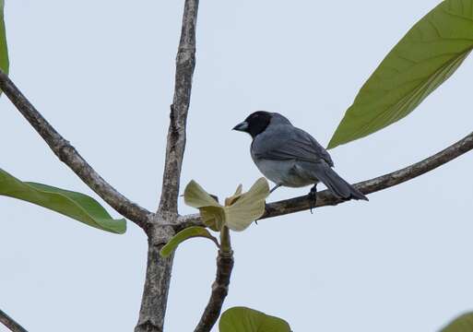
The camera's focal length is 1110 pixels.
Query: Camera distance of the bird located at (292,157)?
1. 107.6 cm 2. 196.2 cm 3. 357.6 cm
Result: 1
Query: Estimate the distance between the camera and the surface at (58,204).
1. 104.4 cm 2. 212.2 cm 3. 431.3 cm 4. 51.4 cm
Result: 4
Query: Measure how far the surface at (58,204) and the bird located at (292,157) are from each other.
1. 29.9 cm 2. 217.3 cm 3. 58.0 cm 4. 112.2 cm
Result: 3
Query: Does the surface at (430,58) sit beyond the 40 cm mark from the camera?
1. No 2. Yes
Result: 2
Query: Estimate how far the surface at (430,58) lies from the surface at (276,144) in the physical scene.
1. 120.9 cm 2. 58.3 cm 3. 250.6 cm
Result: 2
Query: Estimate depth: the surface at (276,144).
1. 112.5 cm 2. 56.3 cm
Result: 1
Query: depth of the surface at (463,48)
1. 30.4 cm 2. 96.7 cm 3. 54.2 cm
Result: 3
